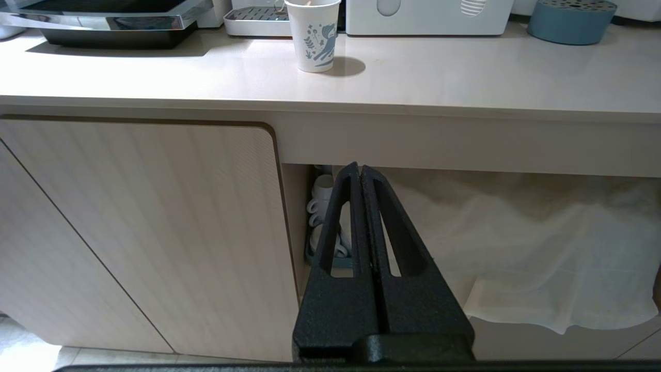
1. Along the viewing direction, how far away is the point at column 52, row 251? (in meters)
0.693 m
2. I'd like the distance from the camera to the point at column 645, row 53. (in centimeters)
53.5 cm
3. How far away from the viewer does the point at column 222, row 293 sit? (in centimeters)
75.2 cm
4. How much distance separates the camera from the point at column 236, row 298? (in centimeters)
76.2 cm
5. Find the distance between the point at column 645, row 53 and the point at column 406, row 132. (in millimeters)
431 mm
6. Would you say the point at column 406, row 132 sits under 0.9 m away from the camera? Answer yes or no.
yes
